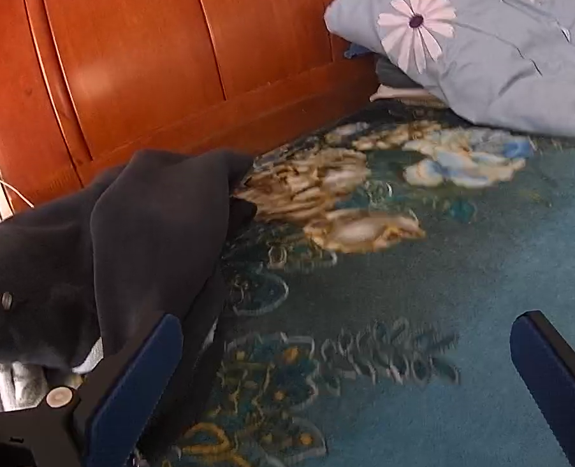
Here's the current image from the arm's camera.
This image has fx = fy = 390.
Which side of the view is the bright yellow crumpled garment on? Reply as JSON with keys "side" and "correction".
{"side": "left", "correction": "The crumpled garment is dark grey or black, not bright yellow."}
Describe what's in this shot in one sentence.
A bed with a teal floral cover has dark crumpled fabric on the left, a pale daisy-print cloth item at the top right and a wooden panel behind, with dark gripper fingers at the lower edges.
Work out how far the teal blanket at x=473, y=337 is from the orange wooden headboard at x=142, y=31.
61.2 cm
From the camera, how far is the orange wooden headboard at x=142, y=31?
53.5 cm
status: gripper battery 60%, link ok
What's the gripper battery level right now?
The gripper battery is at 60%.
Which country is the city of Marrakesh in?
Marrakesh is in Morocco.
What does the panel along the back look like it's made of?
It looks like polished, reddish-brown wood.
